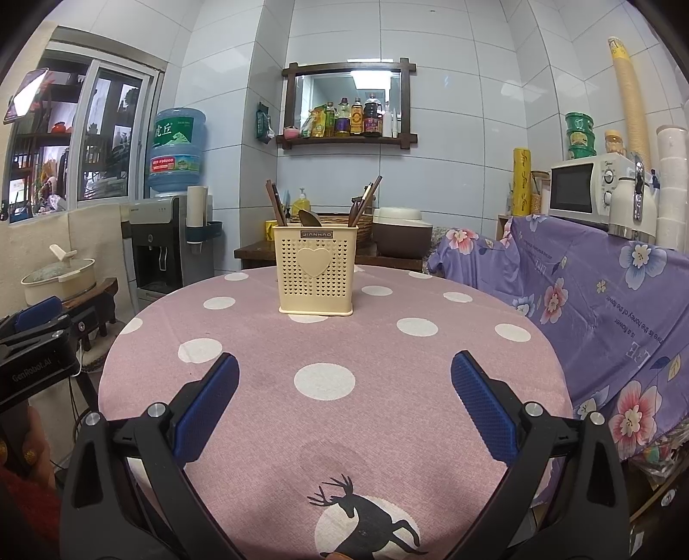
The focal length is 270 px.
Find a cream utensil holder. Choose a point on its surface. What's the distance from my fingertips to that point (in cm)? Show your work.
Where the fingertips would meet: at (347, 351), depth ≈ 12.9 cm
Cream utensil holder: at (314, 259), depth ≈ 43.7 cm
Ahead = object depth - fingertip depth = 43.7 - 12.9 = 30.8 cm
Right of the fingertips ≈ -5.1 cm
Down from the fingertips ≈ -6.7 cm
Distance = √(ahead² + right² + down²) = √(30.8² + (-5.1)² + (-6.7)²) = 31.9 cm
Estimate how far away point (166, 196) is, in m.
0.89
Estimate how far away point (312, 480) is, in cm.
15.6
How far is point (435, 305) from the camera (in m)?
0.52
